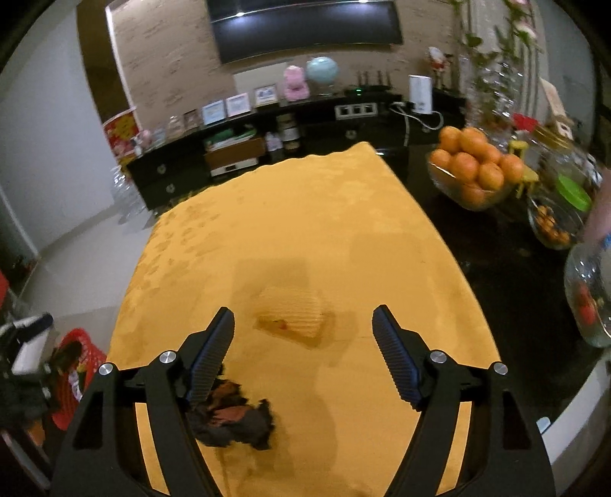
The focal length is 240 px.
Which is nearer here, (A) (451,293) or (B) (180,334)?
(A) (451,293)

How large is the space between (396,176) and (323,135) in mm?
827

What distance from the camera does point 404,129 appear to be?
1.143m

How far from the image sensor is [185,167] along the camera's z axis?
1.199 m

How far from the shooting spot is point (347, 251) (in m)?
0.320

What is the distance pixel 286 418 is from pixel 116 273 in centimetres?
136.2

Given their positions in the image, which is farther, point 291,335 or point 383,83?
point 383,83

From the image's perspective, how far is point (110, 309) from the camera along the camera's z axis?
84.7cm

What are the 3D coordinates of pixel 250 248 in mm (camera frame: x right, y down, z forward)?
(-82, -5, 360)

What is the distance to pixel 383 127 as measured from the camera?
3.728 ft

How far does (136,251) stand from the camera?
1140 millimetres

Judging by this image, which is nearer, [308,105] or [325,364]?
[325,364]

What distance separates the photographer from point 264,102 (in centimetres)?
107.8

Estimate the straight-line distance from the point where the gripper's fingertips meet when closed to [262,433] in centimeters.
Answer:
11.4

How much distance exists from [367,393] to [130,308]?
37.0cm

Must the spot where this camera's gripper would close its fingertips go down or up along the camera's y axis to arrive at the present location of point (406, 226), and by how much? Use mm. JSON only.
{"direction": "up", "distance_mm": 75}

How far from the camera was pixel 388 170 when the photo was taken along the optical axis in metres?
0.453

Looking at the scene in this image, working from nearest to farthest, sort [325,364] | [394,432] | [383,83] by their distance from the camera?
[394,432] → [325,364] → [383,83]

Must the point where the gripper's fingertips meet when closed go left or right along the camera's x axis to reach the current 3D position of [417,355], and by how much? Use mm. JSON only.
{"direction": "right", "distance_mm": 42}

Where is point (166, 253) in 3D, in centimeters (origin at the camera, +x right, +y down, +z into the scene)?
(-25.8, 0.3, 39.1)

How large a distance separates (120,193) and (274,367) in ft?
6.191

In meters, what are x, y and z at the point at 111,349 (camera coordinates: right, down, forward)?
(-0.298, 0.151, 0.251)

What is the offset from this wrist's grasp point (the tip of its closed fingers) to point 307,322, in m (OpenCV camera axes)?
(0.003, 0.035, 0.103)

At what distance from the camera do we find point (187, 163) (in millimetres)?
1186

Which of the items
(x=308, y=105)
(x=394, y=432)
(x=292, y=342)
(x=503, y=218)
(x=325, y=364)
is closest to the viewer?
(x=394, y=432)

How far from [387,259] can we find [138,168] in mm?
1464

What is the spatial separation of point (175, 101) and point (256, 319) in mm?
1723
